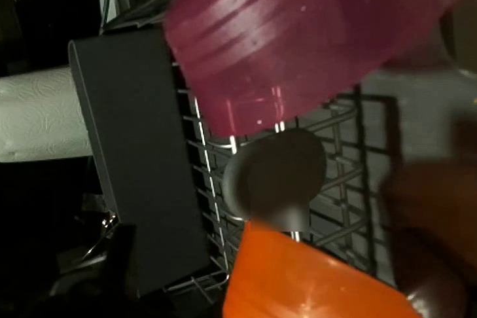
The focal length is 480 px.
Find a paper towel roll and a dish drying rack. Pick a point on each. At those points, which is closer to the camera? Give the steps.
Paper towel roll: pixel (27, 103), depth ≈ 70.5 cm
Dish drying rack: pixel (341, 237), depth ≈ 33.4 cm
Compare the depths: 33.4 < 70.5
Closer to the camera: dish drying rack
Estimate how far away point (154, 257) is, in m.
0.60
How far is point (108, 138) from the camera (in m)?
0.54
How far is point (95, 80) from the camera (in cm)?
52.1
